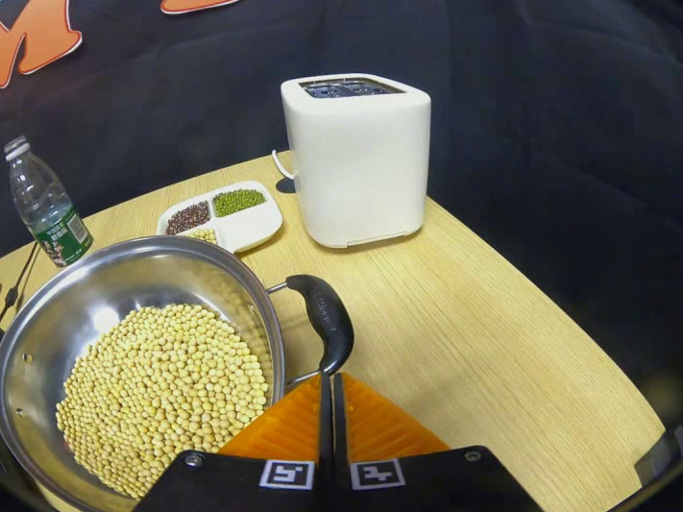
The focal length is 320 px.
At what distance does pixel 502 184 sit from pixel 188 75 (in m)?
0.70

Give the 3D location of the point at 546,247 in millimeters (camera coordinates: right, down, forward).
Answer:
(458, -17, 581)

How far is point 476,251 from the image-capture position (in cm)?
29.0

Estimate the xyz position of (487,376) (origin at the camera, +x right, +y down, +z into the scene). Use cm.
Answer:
(10.5, 9.8, 18.8)

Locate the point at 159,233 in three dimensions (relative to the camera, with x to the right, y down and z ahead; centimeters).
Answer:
(-22.7, -3.0, 33.8)

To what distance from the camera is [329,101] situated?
0.21 m

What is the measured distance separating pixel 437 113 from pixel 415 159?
509 mm

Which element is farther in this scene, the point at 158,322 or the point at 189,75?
the point at 189,75

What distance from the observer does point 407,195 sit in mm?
266

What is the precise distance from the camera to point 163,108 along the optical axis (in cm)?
44.2

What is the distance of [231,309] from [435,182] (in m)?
0.69

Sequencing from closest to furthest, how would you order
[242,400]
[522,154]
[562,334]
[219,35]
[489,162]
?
1. [242,400]
2. [562,334]
3. [219,35]
4. [522,154]
5. [489,162]

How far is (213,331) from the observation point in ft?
0.71

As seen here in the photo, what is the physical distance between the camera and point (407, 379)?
0.20m

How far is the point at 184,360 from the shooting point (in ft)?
0.65

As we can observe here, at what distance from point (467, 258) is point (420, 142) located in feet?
0.43

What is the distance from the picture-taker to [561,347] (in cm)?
19.3

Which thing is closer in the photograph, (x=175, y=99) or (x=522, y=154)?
(x=175, y=99)

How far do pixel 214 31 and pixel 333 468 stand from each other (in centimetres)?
66.3

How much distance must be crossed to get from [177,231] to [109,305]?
14.8cm

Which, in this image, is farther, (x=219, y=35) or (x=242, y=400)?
(x=219, y=35)

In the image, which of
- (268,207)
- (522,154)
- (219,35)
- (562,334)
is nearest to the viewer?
(562,334)

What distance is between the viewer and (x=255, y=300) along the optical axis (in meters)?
0.17
